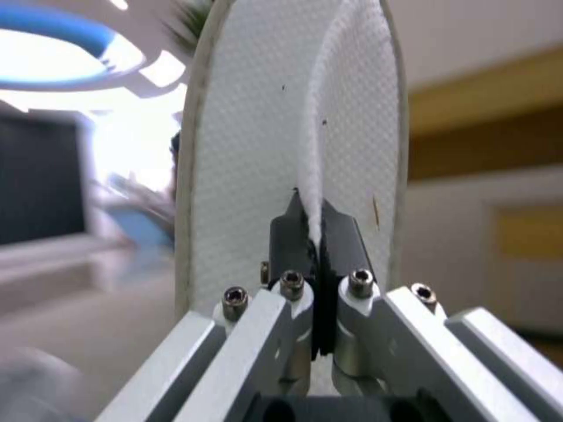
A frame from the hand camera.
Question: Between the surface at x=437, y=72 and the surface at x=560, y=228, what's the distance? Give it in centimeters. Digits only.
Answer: 81.5

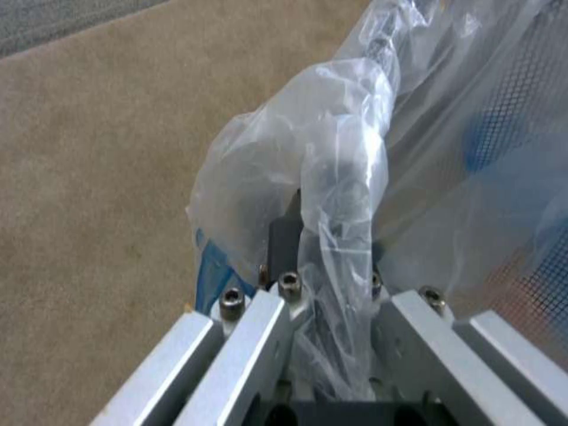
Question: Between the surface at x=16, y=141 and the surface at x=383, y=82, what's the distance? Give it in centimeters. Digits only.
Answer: 57.5

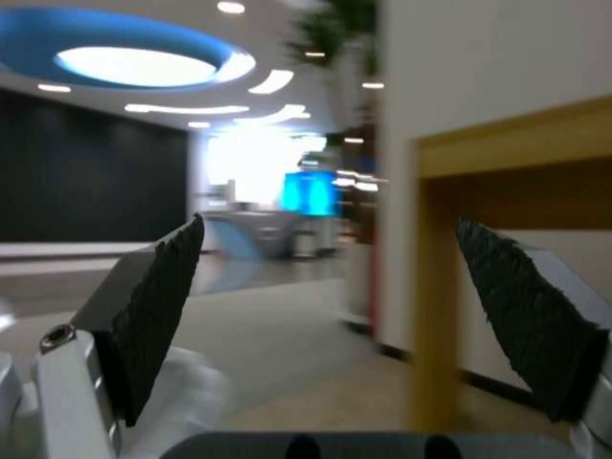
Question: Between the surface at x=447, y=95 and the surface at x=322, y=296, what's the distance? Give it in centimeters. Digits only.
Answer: 209.3

